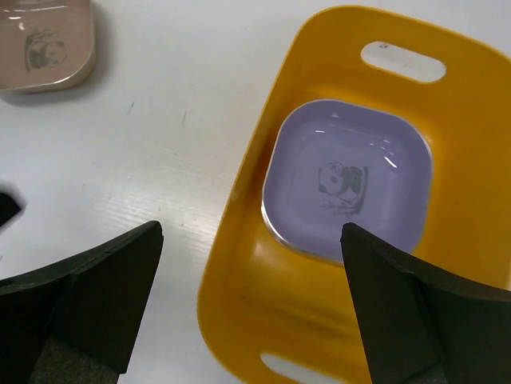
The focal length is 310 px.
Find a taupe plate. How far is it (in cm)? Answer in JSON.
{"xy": [46, 35], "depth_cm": 37.8}
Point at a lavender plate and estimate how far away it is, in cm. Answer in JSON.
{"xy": [348, 162], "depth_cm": 31.4}
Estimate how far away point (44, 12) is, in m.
0.379
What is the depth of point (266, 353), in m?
0.256
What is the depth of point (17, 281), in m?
0.078
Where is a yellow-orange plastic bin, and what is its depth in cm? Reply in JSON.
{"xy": [270, 299], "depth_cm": 32.2}
